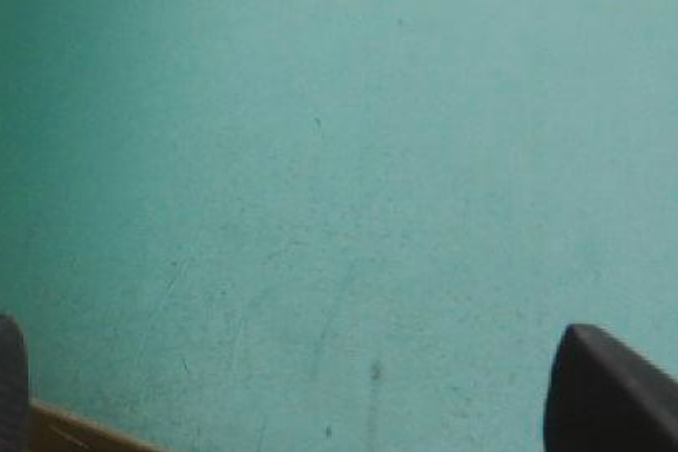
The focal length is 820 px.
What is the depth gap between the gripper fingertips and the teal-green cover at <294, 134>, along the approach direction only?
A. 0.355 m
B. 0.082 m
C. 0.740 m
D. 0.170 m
A
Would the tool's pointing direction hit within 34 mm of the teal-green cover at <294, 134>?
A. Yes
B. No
B
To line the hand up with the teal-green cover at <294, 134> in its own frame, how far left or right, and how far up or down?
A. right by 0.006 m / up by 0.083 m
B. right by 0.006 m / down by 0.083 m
B
